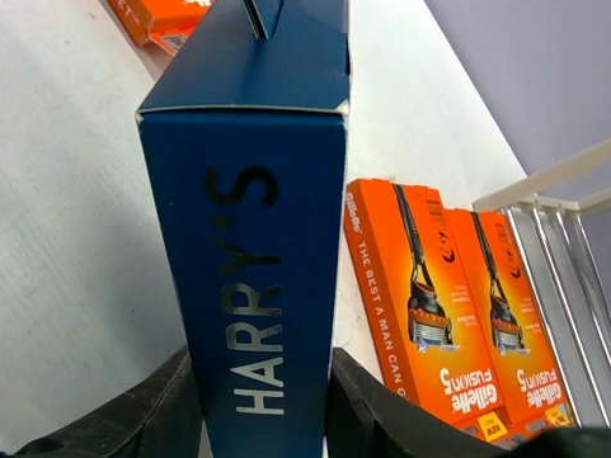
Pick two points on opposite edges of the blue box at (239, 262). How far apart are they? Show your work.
Actual size ≈ 3.2 cm
Opposite edges: (169, 259), (335, 268)
Size in the image = √((335 − 169)² + (268 − 259)²) = 166 px
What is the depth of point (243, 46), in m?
0.098
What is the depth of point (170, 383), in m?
0.108
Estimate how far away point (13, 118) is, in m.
0.236
